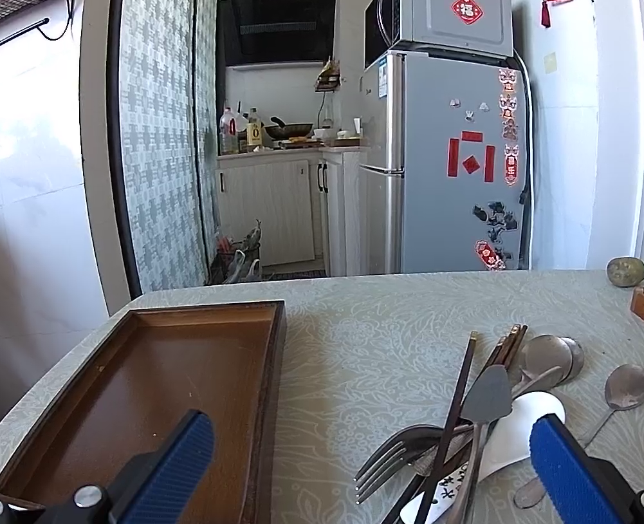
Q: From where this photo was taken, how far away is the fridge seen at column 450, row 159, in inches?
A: Close to 37.6 in.
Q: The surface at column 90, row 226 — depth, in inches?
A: Approximately 27.2 in.
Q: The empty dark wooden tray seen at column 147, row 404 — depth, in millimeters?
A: Looks like 275 mm.
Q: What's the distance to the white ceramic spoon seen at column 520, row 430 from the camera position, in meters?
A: 0.216 m or so.
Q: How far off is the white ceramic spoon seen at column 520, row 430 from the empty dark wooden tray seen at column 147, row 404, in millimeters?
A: About 275 mm, straight-line.
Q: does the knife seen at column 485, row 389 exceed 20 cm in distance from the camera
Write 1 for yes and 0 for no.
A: 1
